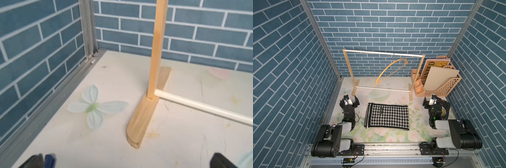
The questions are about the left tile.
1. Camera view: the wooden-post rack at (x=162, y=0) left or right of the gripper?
right
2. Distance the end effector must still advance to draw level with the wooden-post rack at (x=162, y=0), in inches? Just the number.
7.8
